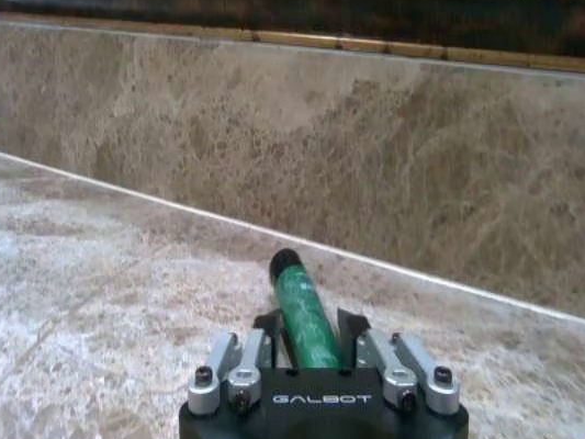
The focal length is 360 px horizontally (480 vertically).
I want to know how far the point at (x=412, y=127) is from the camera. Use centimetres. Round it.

roughly 26 cm

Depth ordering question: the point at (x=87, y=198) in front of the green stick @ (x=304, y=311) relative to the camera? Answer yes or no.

no

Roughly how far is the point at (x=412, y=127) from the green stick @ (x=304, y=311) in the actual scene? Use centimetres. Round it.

roughly 13 cm

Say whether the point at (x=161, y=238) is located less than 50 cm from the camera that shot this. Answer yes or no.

yes

